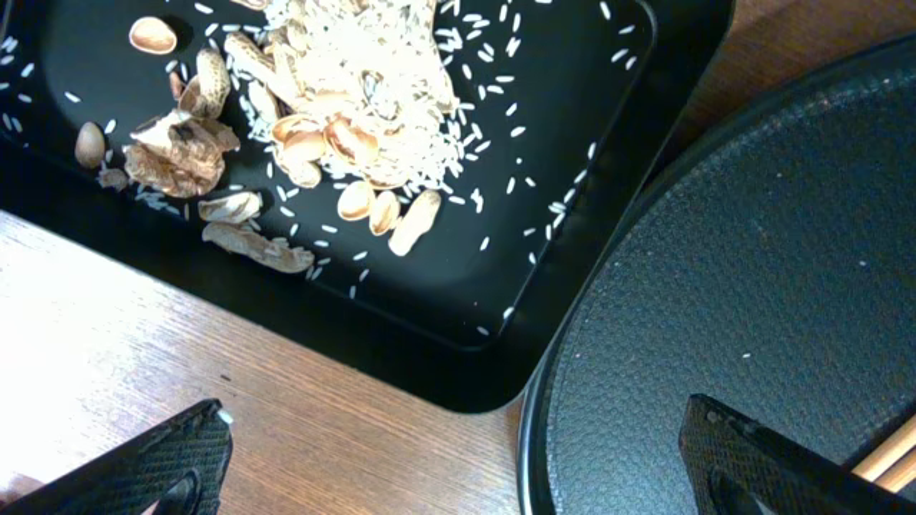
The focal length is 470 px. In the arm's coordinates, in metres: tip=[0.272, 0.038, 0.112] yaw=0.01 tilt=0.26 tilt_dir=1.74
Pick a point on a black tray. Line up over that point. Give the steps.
Black tray: pixel (598, 97)
Where the gripper would land: (467, 280)
Error right in the image ≈ 0.053 m
Error up in the image ≈ 0.079 m
Image right, in the arm's axes = (cos(yaw), sin(yaw)) = (cos(0.01), sin(0.01)) = (1.000, 0.010)
Image up, in the arm's axes = (-sin(yaw), cos(yaw)) = (-0.010, 1.000)
Move = error right × image right + error up × image up = 0.053 × (1.000, 0.010) + 0.079 × (-0.010, 1.000) = (0.052, 0.080) m
Target = tip + move = (0.272, 0.038) + (0.052, 0.080) = (0.324, 0.118) m
Length of the move = √(0.052² + 0.080²) = 0.095 m
Lined up before the move (within 0.02 m)? 0.095 ≥ 0.02, so no
